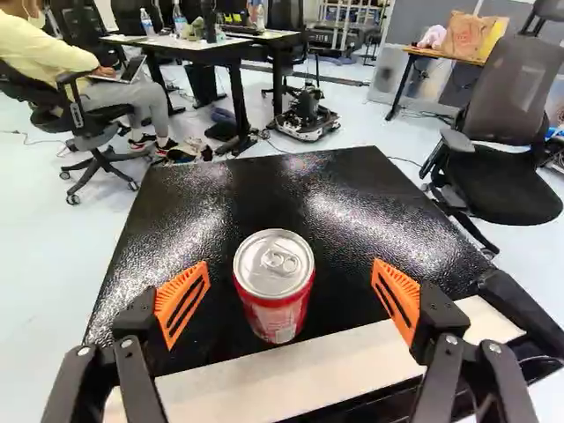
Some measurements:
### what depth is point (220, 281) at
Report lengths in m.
Around 0.236 meters

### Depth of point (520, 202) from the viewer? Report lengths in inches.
Around 35.4 inches

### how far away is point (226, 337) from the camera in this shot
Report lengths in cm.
Around 19.7 centimeters

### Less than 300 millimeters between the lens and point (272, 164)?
No

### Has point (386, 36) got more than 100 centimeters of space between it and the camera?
Yes

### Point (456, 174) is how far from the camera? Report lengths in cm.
Around 101.9 centimeters

